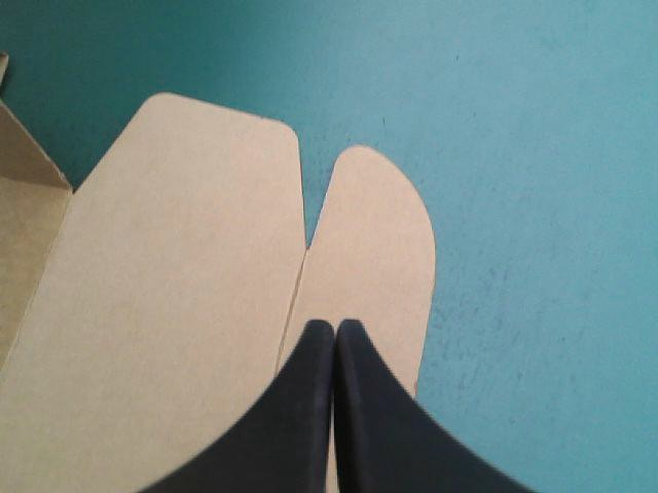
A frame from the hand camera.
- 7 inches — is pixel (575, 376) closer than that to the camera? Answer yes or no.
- no
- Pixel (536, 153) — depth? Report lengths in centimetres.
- ~41.3 centimetres
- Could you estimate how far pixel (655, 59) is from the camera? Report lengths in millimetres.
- ~436 millimetres
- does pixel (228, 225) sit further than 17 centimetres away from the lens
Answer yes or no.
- yes
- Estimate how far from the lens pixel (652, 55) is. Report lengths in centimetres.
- ~43.7 centimetres
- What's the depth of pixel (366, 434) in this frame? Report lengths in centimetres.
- ~7.4 centimetres
